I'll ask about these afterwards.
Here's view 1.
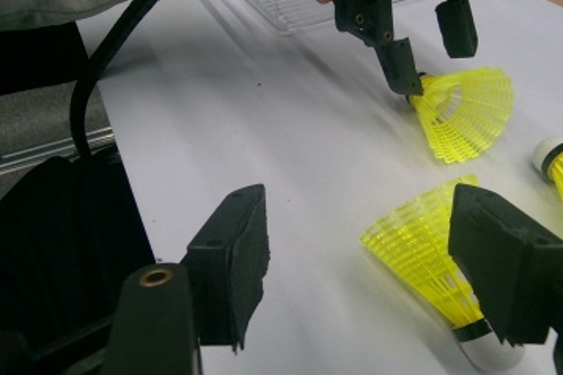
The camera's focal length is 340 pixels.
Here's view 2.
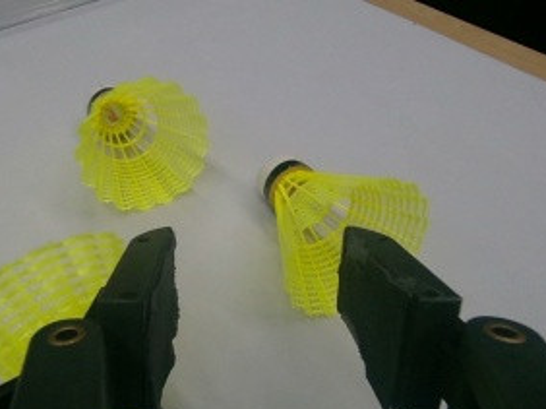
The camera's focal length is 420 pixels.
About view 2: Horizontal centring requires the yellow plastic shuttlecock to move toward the right.
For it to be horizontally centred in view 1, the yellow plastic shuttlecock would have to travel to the left.
